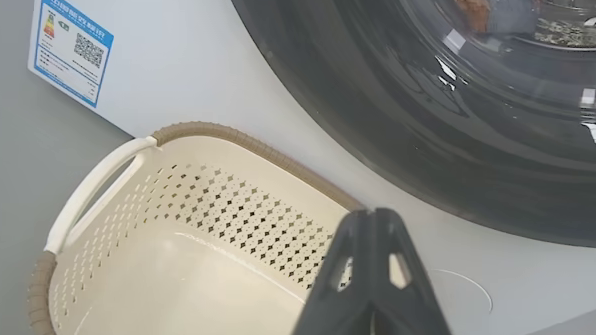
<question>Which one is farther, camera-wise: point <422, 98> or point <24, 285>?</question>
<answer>Point <24, 285></answer>
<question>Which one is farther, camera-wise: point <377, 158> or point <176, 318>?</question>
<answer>Point <176, 318></answer>
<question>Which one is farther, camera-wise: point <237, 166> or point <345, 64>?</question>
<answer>Point <237, 166></answer>
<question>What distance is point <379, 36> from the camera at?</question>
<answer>Approximately 0.31 meters</answer>
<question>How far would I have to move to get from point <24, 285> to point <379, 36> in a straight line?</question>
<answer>Approximately 0.35 meters</answer>
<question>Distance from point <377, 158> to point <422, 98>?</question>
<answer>Approximately 0.07 meters</answer>
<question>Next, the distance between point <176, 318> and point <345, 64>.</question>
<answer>Approximately 0.30 meters</answer>
